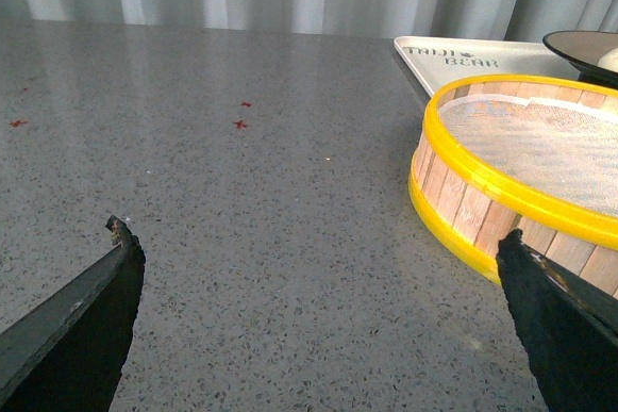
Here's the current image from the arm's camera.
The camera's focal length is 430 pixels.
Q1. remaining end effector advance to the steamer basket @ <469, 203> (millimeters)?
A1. Around 126 mm

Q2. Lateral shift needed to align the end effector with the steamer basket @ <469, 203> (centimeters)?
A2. 10.4 cm right

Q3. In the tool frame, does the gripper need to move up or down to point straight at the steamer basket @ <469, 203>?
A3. Down

